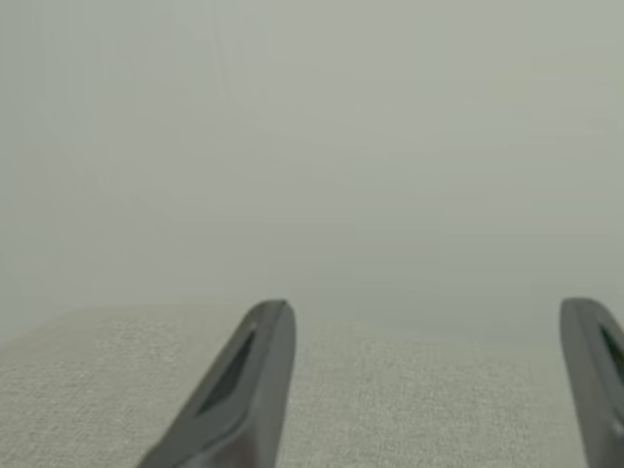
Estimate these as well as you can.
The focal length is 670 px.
The camera sees the spot at <116, 130> at a depth of 83.1 cm.
How much farther the spot at <10, 137> is than the spot at <475, 142> from the camera: 12.1 cm.
The z-distance from the camera to the spot at <109, 22> is 79.2 cm.
The camera is separated from the spot at <410, 314> by 81.9 cm.
The spot at <410, 314> and the spot at <10, 137> are 51.5 cm apart.
The spot at <462, 250> is at a depth of 78.2 cm.
From the lens, the spot at <321, 217> is about 81.1 cm away.
distance from the spot at <109, 22> to the spot at <116, 130> is roughly 11.8 cm
